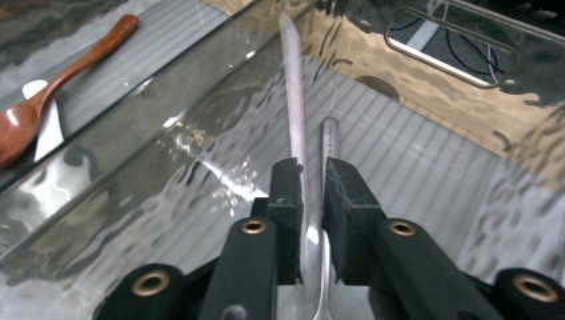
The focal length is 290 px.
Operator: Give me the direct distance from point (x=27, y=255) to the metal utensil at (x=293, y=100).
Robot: about 175mm
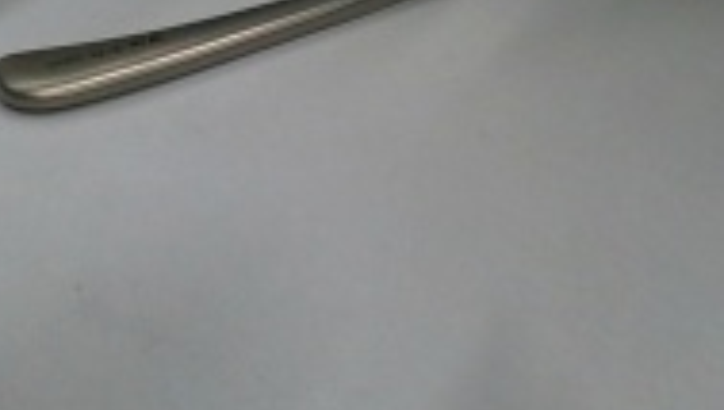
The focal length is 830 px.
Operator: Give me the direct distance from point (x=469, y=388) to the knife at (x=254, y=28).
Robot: about 107mm
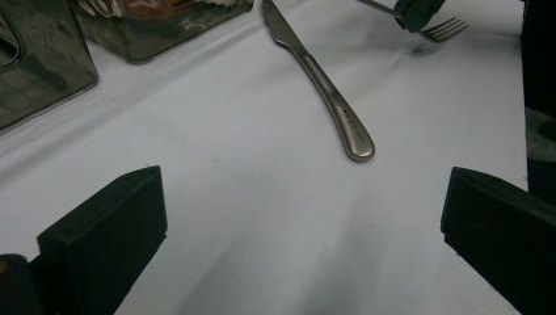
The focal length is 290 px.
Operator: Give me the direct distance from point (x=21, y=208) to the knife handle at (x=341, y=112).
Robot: about 181mm
